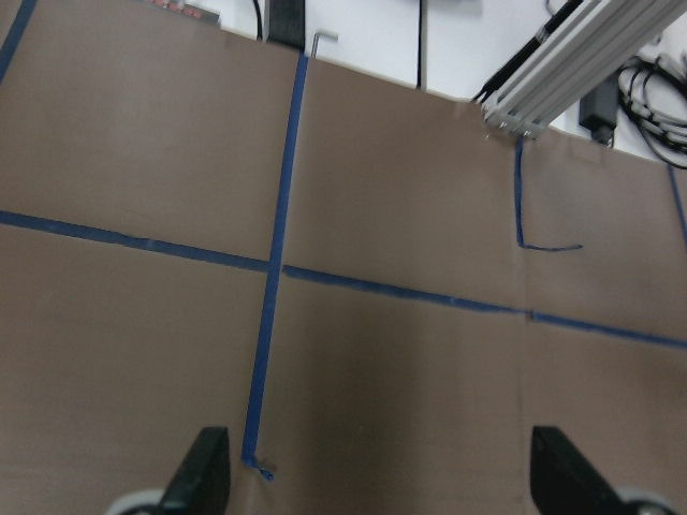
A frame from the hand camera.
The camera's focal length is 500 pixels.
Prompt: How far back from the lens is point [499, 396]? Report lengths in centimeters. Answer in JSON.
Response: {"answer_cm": 44.4}

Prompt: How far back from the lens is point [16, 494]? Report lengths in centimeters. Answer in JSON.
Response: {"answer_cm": 31.2}

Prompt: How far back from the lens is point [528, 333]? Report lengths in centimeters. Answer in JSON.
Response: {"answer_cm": 47.7}

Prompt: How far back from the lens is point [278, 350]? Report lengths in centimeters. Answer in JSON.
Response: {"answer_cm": 39.4}

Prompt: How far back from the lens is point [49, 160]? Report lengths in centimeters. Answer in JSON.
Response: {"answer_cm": 38.5}

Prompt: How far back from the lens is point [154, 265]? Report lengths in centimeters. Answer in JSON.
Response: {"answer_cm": 38.4}

